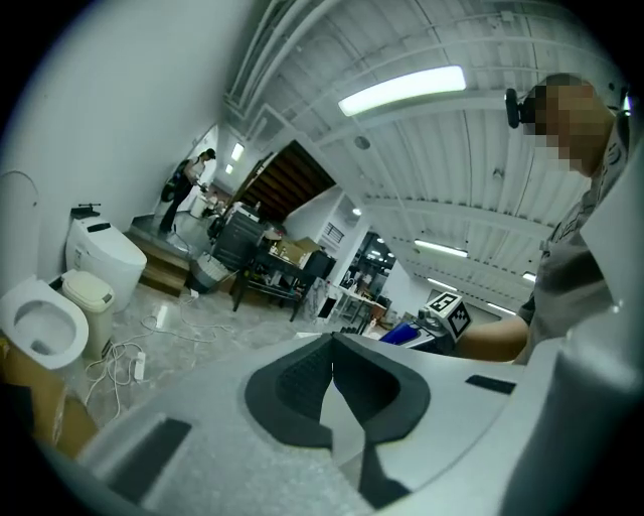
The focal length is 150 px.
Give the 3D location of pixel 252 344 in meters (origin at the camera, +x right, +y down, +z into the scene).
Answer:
(-0.736, 0.858, 1.329)

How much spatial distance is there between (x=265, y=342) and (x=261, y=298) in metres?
1.03

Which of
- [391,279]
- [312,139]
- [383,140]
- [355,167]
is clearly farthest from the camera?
[391,279]

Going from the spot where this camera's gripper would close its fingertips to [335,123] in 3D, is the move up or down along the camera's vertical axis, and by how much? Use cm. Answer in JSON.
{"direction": "up", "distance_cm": 201.6}

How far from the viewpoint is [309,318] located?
2.71 meters

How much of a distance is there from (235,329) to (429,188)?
3.25m

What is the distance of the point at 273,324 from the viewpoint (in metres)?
1.96

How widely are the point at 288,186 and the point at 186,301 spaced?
9.702 ft

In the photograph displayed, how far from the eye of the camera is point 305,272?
7.250 feet

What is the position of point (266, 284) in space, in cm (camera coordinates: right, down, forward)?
(-90.3, 39.7, 222.2)

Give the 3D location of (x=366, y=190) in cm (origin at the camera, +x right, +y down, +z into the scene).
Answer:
(89.0, -146.0, 306.7)

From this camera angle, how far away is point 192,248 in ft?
6.31

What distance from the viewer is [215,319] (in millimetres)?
1325

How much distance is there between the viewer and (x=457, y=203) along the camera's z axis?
1.89 meters

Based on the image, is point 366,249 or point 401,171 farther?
point 366,249

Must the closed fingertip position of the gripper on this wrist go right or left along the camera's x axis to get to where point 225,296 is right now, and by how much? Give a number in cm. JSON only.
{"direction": "left", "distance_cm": 140.4}

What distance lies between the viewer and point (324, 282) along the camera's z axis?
2822 millimetres

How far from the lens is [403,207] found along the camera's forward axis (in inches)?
97.95

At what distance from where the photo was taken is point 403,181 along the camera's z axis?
222.9 centimetres

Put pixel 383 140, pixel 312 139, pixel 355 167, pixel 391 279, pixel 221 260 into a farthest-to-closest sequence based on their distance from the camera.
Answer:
pixel 391 279 → pixel 355 167 → pixel 312 139 → pixel 221 260 → pixel 383 140

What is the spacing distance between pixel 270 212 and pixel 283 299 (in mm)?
2432

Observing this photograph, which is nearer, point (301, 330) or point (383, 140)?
point (383, 140)

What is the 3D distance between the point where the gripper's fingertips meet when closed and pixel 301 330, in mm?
2409

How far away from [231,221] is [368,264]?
4899 mm

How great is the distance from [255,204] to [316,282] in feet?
8.52

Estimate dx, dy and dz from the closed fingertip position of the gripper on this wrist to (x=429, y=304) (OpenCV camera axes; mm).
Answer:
(227, 51, 190)
